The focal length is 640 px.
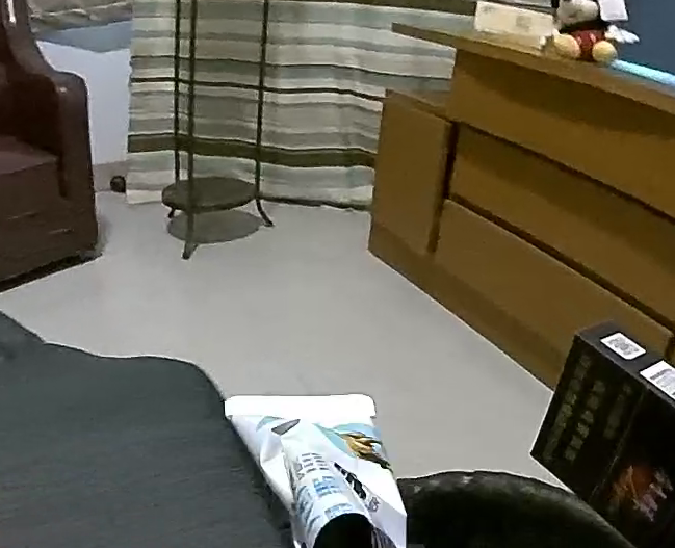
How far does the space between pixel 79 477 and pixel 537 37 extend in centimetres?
132.0

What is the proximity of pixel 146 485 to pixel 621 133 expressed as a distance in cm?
97.2

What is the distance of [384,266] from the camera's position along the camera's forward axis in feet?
5.755

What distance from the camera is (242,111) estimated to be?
1.955m

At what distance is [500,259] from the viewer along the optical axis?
1.338 metres

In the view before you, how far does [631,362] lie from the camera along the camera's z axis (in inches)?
6.85

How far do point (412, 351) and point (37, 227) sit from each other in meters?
1.006

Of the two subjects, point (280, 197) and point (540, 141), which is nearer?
point (540, 141)

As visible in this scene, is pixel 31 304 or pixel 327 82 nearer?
pixel 31 304

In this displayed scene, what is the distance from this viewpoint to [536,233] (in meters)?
1.229

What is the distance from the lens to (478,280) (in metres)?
1.414

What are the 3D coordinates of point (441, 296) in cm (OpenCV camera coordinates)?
(25.3, 5.3, 155.8)

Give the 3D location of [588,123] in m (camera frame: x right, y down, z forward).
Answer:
(0.421, -0.275, 1.028)

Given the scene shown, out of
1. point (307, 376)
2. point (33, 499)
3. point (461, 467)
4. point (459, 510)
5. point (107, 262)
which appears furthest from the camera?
point (107, 262)

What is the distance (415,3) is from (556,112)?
0.876 metres

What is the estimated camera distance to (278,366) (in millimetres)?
1309

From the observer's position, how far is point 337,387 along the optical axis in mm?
1253
